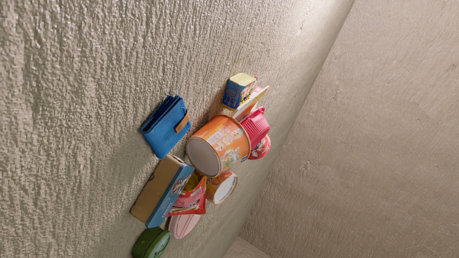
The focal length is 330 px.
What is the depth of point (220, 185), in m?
0.958
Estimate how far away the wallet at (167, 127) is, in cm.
67.4
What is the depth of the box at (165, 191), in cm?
78.5
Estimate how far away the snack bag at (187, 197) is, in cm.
93.5
